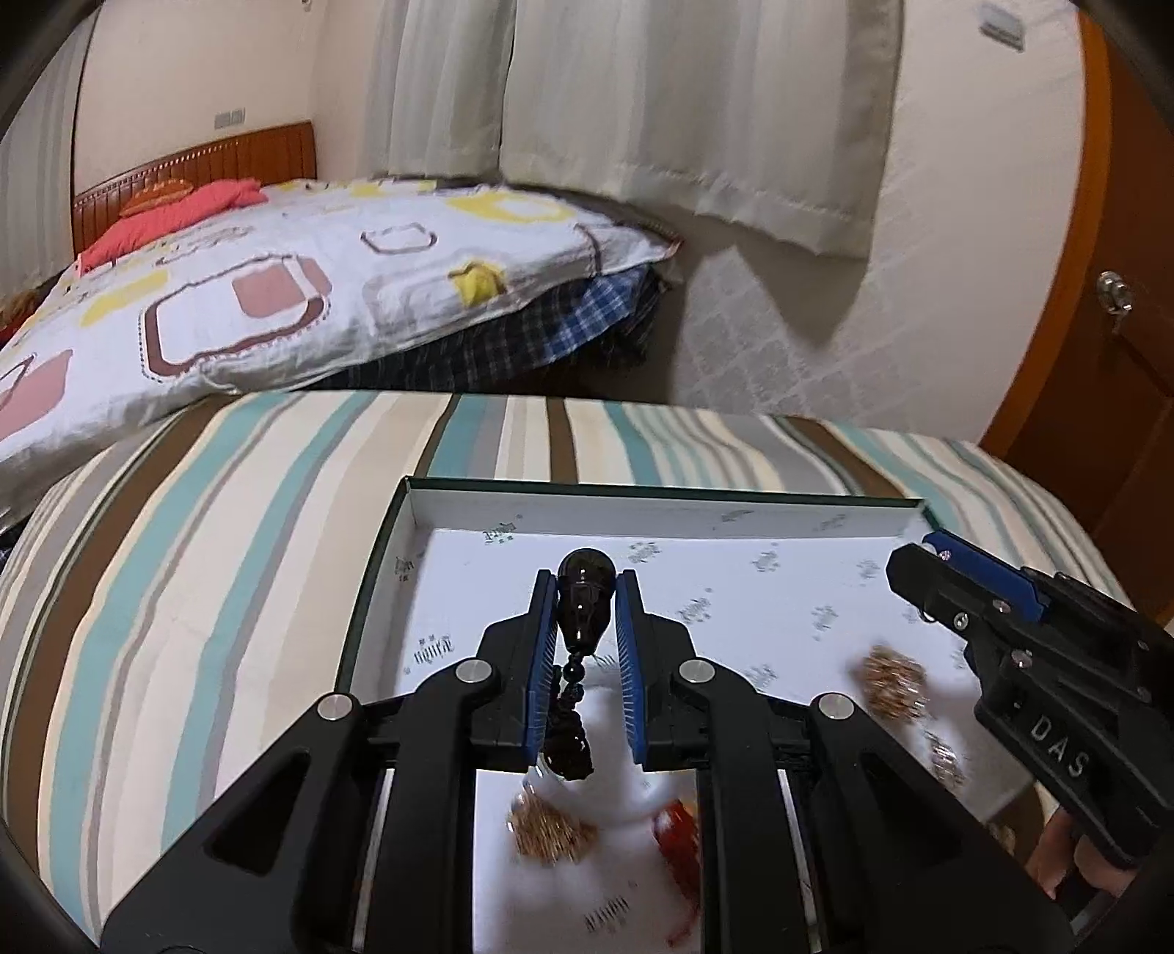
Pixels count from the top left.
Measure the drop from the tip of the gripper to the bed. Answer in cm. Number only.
7.1
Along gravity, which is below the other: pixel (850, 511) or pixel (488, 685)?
pixel (850, 511)
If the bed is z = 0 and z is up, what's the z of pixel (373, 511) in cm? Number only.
0.0
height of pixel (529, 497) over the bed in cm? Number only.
2.4
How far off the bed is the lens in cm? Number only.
18.2
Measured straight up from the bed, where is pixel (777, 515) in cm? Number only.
1.6
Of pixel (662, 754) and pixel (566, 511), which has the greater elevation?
pixel (662, 754)
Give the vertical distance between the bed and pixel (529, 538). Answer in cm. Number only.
0.0
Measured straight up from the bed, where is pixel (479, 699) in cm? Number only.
10.7
